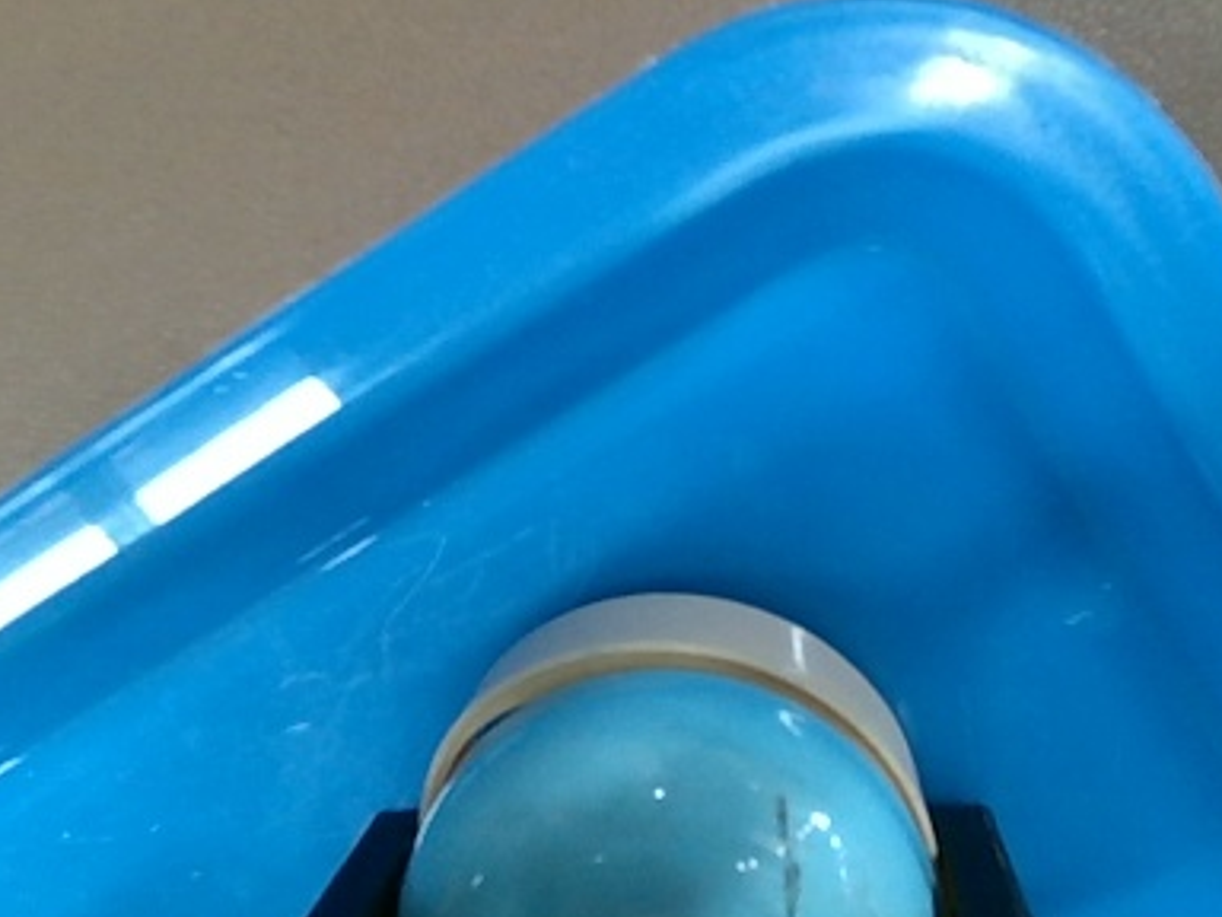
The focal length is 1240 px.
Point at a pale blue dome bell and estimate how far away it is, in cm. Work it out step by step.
Position in the image: (673, 886)
Endpoints: (405, 880), (937, 880)
Size in pixels = 937 - 405 = 532 px
True size ~ 5.5 cm
Depth = focal length * true size / size in pixels = 1240 * 5.5 / 532 = 12.8 cm
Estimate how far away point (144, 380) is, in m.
0.157
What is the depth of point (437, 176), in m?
0.150
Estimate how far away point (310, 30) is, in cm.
14.8
